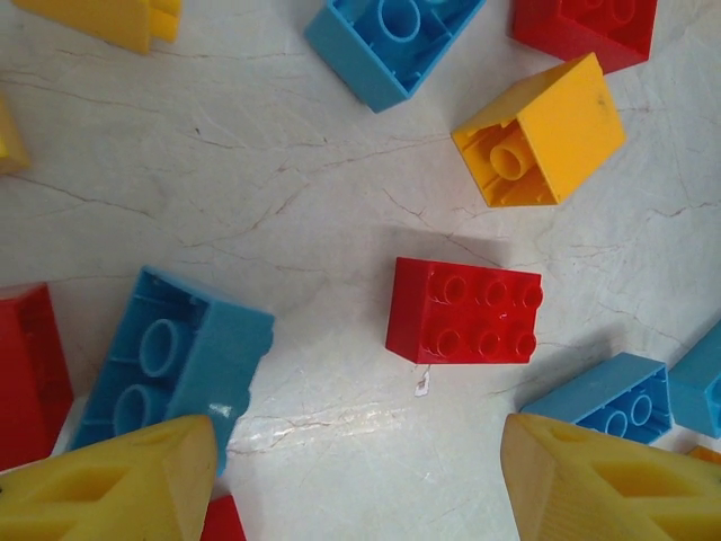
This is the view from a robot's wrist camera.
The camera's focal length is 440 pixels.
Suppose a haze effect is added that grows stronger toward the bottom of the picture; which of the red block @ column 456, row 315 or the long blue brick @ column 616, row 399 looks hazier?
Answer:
The long blue brick.
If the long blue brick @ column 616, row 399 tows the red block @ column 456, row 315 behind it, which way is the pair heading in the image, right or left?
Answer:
Right.
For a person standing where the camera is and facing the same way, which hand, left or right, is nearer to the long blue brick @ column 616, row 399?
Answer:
Right.
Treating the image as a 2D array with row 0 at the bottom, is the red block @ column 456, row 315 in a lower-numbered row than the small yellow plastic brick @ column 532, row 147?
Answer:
Yes.
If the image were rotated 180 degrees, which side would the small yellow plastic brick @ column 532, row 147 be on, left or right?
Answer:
Left.
